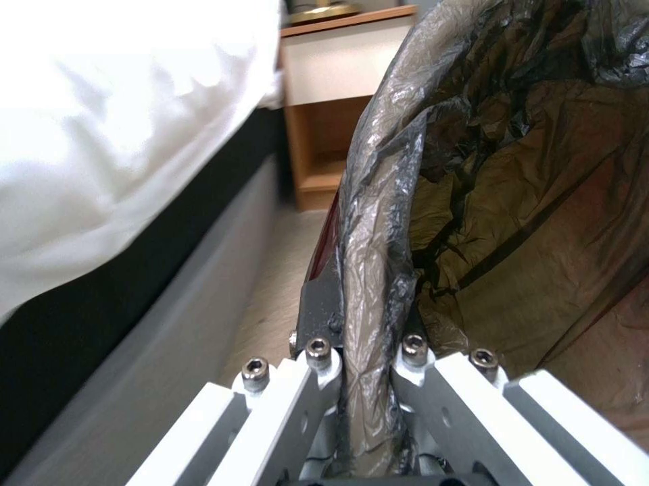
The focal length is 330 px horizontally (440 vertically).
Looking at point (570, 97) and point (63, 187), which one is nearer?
point (570, 97)

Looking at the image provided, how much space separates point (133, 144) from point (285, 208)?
0.718 meters

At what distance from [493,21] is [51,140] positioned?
336 mm

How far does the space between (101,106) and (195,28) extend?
21.2 centimetres

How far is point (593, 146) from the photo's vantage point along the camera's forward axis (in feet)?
0.583

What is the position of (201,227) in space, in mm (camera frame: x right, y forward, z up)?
(-233, 624, 25)

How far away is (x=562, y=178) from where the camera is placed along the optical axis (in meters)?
0.189

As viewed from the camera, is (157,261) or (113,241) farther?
(157,261)

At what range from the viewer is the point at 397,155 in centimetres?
11.4

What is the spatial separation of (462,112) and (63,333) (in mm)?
435

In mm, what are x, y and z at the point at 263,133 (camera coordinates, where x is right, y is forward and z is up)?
(-164, 892, 227)

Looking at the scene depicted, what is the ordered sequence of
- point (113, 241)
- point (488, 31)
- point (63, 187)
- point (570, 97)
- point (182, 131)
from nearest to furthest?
point (488, 31)
point (570, 97)
point (63, 187)
point (113, 241)
point (182, 131)

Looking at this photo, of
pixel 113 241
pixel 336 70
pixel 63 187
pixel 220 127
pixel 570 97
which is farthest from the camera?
pixel 336 70

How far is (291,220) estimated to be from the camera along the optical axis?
1055 millimetres

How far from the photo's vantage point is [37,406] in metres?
0.343

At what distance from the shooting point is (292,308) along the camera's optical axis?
0.759 meters

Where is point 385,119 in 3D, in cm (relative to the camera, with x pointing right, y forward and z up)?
(2.2, 11.7, 3.4)

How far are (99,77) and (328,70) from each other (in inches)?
26.02

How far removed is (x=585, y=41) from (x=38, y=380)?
49.9 cm

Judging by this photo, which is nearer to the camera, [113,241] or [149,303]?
[113,241]

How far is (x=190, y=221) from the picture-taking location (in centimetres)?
59.0

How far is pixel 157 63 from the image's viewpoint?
431mm

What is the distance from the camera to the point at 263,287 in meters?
0.818
